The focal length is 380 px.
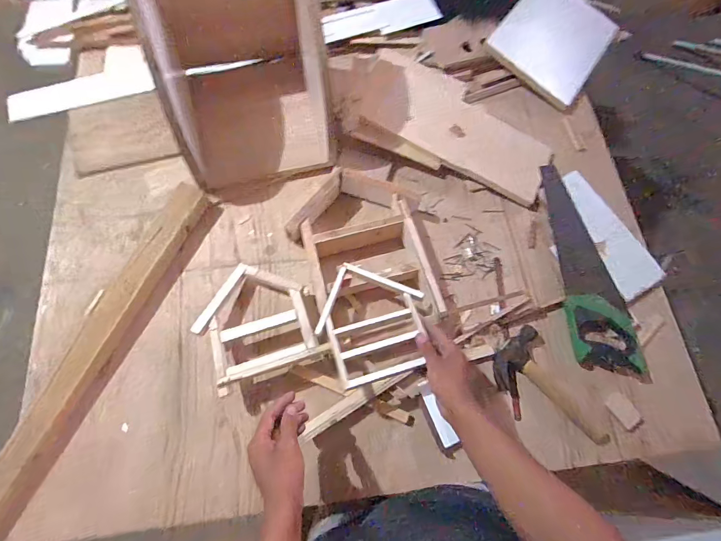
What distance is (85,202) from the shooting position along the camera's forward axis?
0.78 metres

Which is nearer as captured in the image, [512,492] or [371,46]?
[512,492]

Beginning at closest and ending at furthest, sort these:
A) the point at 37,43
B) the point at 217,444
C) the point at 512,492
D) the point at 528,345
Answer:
1. the point at 512,492
2. the point at 217,444
3. the point at 528,345
4. the point at 37,43

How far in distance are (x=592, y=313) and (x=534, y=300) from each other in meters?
0.12

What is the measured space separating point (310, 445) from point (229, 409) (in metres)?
0.15

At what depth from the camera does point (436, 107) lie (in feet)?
2.91

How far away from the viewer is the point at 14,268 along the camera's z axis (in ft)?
4.70

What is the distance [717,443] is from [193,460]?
0.89 metres

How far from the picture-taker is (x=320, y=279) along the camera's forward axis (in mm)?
693

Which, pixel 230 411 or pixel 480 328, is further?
pixel 480 328

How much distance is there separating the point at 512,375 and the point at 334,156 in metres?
0.56

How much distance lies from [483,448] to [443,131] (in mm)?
659

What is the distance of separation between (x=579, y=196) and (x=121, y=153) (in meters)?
1.01

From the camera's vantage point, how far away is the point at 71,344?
677 mm

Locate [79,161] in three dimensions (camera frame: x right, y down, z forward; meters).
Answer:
(-0.577, -0.223, 0.780)

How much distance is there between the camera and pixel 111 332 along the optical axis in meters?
0.69

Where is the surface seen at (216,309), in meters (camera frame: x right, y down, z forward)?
(-0.255, 0.069, 0.673)

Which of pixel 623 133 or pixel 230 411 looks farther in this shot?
pixel 623 133

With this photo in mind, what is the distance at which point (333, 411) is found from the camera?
0.63 meters

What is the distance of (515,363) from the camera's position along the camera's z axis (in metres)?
0.71

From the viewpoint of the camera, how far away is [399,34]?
934mm

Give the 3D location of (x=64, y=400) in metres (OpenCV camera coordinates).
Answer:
(-0.501, 0.219, 0.643)

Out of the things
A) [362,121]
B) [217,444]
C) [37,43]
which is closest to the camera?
[217,444]
